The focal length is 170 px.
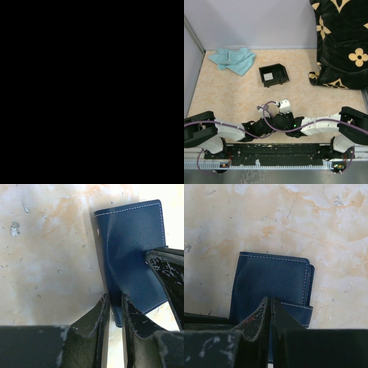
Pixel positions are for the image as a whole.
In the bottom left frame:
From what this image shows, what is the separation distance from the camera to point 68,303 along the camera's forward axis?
13.4cm

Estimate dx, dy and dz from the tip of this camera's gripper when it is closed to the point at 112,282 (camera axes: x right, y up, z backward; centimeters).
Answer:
(-0.2, 1.4, 0.3)

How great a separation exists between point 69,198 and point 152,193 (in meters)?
0.10

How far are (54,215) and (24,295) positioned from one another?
0.06 m

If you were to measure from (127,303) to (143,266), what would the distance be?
0.172ft

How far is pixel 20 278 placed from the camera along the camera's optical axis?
0.12 metres

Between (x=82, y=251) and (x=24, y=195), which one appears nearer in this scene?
(x=24, y=195)

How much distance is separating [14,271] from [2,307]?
2.4cm

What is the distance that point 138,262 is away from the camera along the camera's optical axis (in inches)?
5.80

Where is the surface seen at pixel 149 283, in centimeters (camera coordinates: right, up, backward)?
(5.7, -0.7, -15.7)

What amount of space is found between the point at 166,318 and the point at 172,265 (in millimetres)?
118

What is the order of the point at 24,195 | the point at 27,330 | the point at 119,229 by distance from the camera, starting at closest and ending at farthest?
the point at 27,330, the point at 24,195, the point at 119,229

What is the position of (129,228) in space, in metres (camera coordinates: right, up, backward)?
(0.032, 0.041, -0.138)

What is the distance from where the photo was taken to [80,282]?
0.14m

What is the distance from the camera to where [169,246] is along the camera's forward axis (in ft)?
0.65

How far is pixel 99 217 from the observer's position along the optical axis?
0.13 m

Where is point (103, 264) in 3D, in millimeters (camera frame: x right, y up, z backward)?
(10, 10, -146)

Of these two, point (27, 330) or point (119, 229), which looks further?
point (119, 229)

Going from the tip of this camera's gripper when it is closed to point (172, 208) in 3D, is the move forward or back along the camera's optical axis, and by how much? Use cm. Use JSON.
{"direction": "forward", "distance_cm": 4.5}

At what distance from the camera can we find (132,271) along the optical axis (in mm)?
147

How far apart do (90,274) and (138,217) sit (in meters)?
0.07

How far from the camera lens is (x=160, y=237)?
154 millimetres

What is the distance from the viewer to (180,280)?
0.12 meters

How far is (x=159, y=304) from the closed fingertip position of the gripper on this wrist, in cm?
5.8

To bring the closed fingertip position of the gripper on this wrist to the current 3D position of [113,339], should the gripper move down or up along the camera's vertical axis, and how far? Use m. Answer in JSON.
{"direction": "down", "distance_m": 0.044}

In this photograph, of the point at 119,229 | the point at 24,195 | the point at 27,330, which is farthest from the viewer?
the point at 119,229

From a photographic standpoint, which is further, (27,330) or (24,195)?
(24,195)
